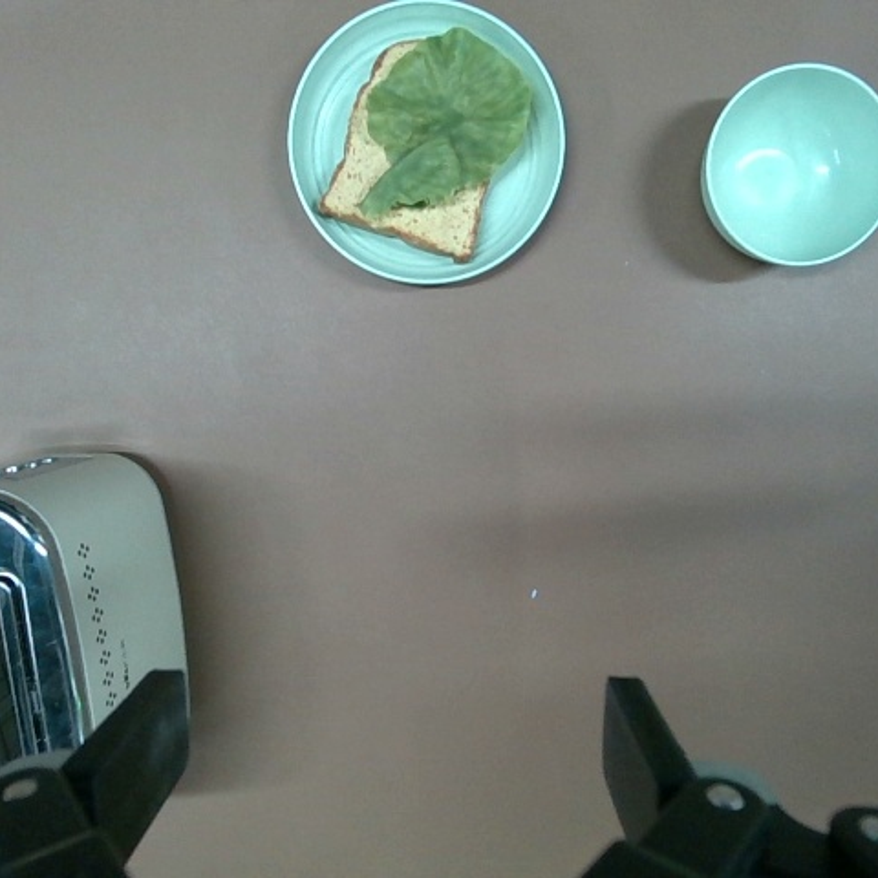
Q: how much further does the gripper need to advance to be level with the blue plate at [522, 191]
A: 38.2 centimeters
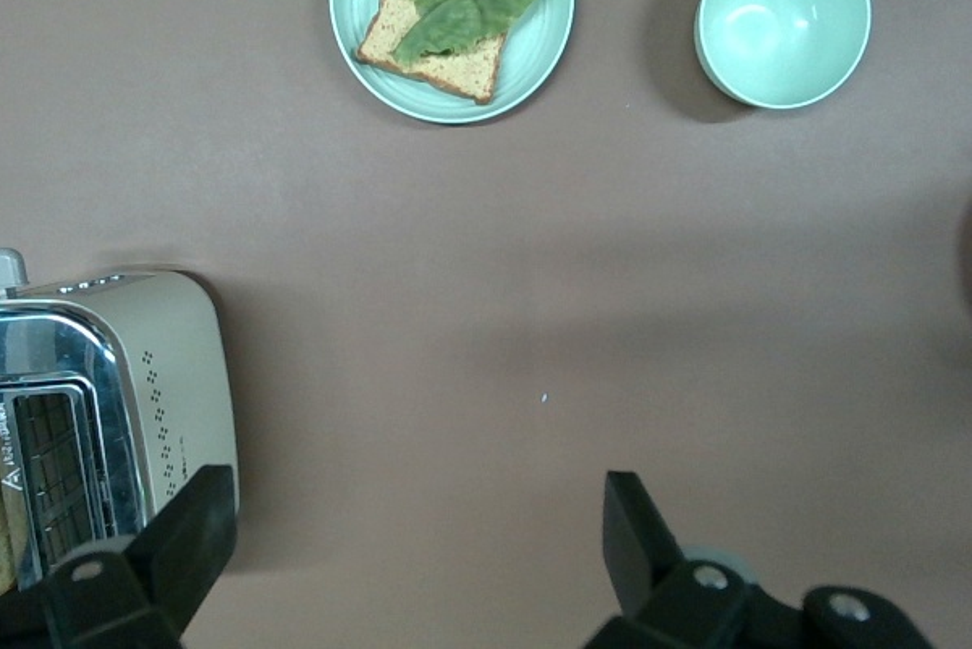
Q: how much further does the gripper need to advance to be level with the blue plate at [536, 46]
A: 38.0 centimeters
